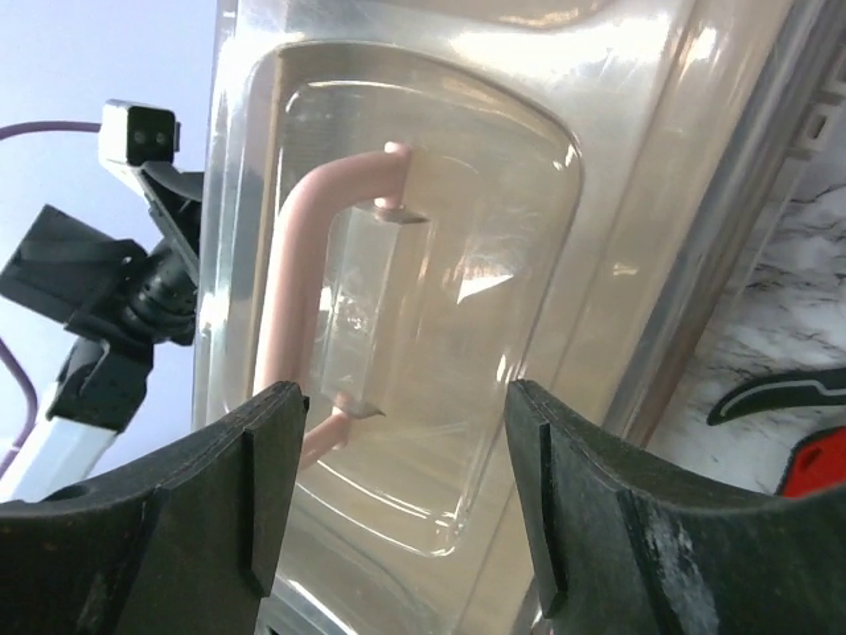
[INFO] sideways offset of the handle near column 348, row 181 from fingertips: Left by 1.8 cm
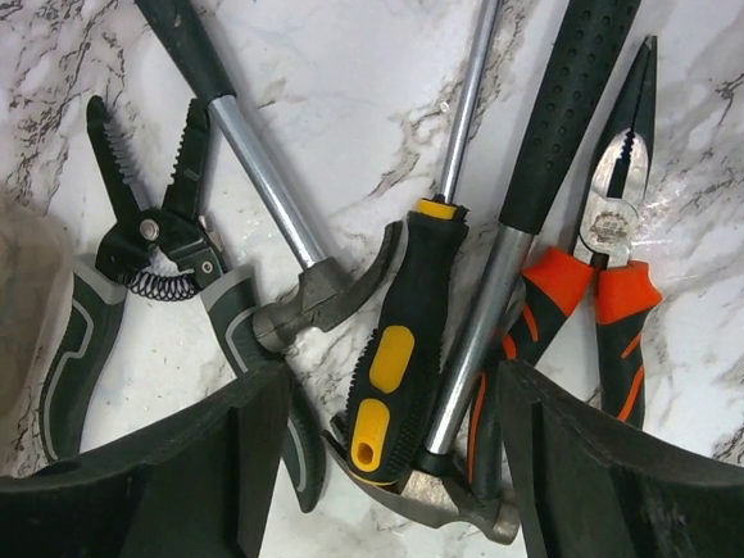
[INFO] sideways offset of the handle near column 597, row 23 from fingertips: Right by 5.9 cm
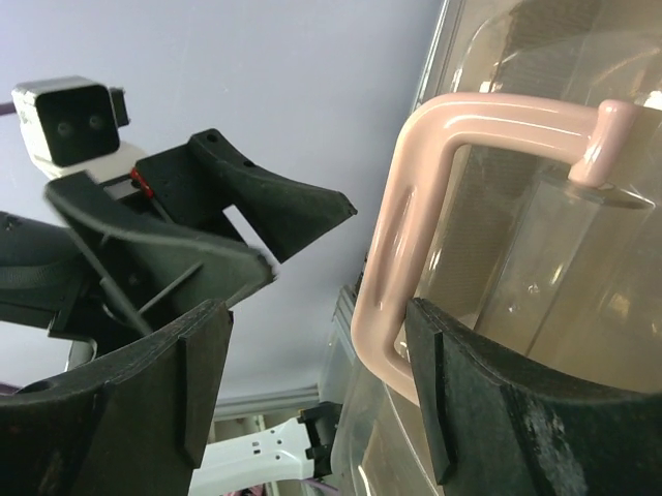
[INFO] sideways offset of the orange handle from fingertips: Right by 7.0 cm
